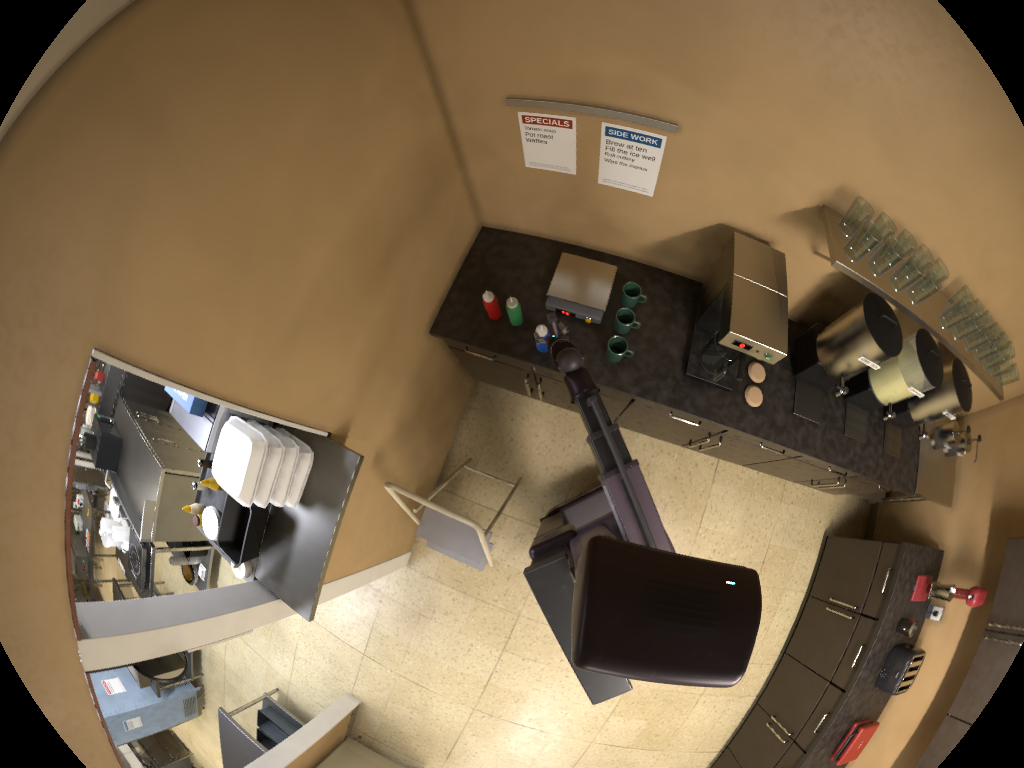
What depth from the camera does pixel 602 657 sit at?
8.90 inches

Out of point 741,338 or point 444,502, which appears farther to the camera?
point 444,502

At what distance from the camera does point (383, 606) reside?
1.982 m

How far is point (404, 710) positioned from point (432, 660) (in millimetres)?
631

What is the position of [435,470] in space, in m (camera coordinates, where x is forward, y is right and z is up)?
(2.114, -0.486, -0.550)

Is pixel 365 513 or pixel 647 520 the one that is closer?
pixel 647 520

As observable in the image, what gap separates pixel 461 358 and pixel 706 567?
165.9 cm

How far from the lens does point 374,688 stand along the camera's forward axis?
5.835 ft

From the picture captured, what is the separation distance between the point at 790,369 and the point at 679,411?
2.068ft

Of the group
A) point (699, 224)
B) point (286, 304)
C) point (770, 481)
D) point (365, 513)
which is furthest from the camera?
point (770, 481)

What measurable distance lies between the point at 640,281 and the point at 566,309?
0.388 metres

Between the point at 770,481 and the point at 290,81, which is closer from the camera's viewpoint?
the point at 290,81

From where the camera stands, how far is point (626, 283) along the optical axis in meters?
1.328

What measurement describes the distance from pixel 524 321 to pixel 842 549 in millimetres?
2579

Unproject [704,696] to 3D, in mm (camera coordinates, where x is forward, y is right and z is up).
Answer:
(1470, 1383, -2245)

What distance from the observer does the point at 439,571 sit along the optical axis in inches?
79.56

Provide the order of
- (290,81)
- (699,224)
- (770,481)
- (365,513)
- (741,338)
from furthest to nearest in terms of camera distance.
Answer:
(770,481) > (365,513) > (699,224) > (741,338) > (290,81)

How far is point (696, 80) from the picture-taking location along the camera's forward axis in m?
0.574

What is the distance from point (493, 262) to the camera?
1.547 m

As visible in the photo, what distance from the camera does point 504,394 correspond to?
7.552ft

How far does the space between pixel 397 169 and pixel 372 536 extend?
1.597 m

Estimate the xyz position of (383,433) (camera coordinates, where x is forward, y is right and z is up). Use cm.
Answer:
(138.8, -54.5, -21.0)

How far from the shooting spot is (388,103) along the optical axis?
0.734 m
